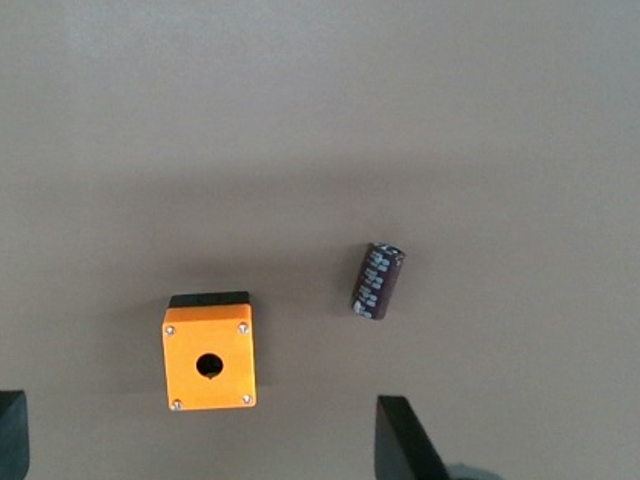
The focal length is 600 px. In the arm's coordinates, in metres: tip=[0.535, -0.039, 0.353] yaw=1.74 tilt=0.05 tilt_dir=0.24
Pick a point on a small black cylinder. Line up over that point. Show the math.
Small black cylinder: pixel (378, 282)
Where the gripper would land: (228, 193)
Error right in the image ≈ 0.127 m
Error up in the image ≈ -0.074 m
Image right, in the arm's axes = (cos(yaw), sin(yaw)) = (cos(1.74), sin(1.74)) = (-0.168, 0.986)
Image up, in the arm's axes = (-sin(yaw), cos(yaw)) = (-0.986, -0.168)
Move = error right × image right + error up × image up = 0.127 × (-0.168, 0.986) + (-0.074) × (-0.986, -0.168) = (0.052, 0.138) m
New position = tip + move = (0.535, -0.039) + (0.052, 0.138) = (0.587, 0.099) m
Length of the move = √(0.052² + 0.138²) = 0.147 m
Lined up already (within 0.02 m)? 0.147 ≥ 0.02, so no
